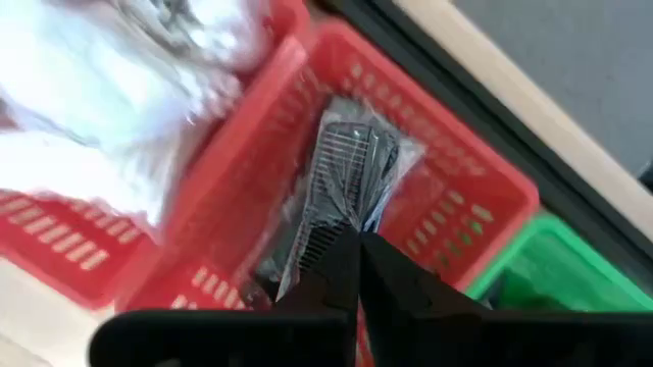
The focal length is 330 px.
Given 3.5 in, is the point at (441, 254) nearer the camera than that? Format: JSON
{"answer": false}
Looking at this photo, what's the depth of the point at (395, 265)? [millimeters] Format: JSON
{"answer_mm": 78}
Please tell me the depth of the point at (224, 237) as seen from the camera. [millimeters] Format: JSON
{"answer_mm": 181}
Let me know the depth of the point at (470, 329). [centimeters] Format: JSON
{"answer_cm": 3.9}
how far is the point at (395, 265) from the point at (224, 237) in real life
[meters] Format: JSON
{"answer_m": 0.126}
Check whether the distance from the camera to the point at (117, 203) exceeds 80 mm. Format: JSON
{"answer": true}
